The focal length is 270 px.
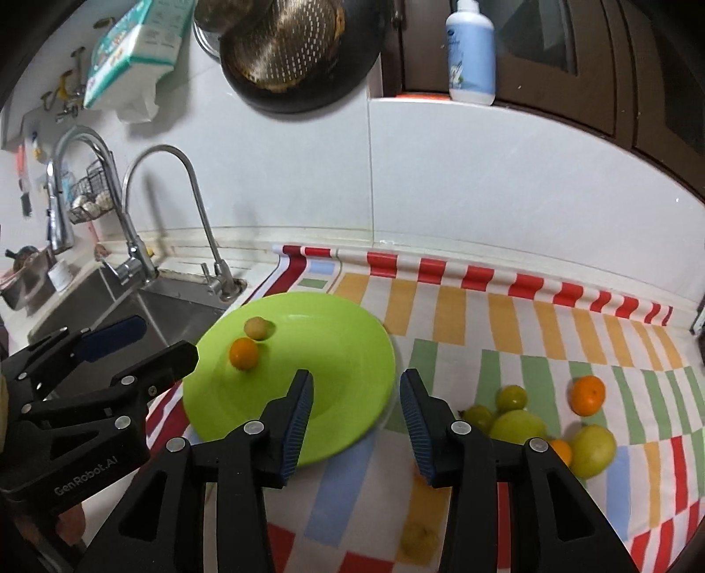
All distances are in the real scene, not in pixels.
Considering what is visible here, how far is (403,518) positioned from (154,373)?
7.45 inches

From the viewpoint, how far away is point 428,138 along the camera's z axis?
0.901 feet

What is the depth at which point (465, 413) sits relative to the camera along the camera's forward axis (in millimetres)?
202

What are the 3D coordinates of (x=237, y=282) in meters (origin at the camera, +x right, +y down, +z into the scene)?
(-0.201, -0.035, 0.426)

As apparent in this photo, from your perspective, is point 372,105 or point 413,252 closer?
point 372,105

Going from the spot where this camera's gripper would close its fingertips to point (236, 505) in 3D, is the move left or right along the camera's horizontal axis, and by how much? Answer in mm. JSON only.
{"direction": "left", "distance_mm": 29}

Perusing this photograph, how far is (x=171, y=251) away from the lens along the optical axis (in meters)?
0.522

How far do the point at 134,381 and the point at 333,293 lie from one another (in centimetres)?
29.9

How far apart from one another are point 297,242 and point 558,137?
1.323 feet

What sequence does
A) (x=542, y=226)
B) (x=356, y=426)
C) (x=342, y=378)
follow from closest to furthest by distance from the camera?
(x=356, y=426) → (x=342, y=378) → (x=542, y=226)

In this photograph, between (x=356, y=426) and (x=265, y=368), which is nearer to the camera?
(x=356, y=426)

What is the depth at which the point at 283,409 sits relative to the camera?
90mm

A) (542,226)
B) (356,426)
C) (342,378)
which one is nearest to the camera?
(356,426)

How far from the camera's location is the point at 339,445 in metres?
0.190

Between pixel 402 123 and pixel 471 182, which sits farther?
pixel 471 182

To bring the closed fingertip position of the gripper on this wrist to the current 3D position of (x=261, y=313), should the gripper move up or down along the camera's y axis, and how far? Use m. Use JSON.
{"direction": "up", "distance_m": 0.024}

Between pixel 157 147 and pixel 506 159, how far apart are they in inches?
16.29

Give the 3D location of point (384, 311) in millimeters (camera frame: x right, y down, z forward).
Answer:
(35, 11, 336)

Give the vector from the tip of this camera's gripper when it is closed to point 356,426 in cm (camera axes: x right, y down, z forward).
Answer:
(-0.1, 6.2, 7.4)

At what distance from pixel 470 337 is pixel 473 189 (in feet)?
0.600

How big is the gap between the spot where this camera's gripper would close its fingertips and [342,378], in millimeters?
132

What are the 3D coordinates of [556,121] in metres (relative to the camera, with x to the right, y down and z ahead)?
(0.278, -0.252, 0.234)

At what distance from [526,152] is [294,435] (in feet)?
1.170

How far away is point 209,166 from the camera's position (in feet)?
1.237

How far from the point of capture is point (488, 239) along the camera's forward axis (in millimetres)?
332

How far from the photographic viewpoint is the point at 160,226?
509mm

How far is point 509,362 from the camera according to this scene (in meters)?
0.259
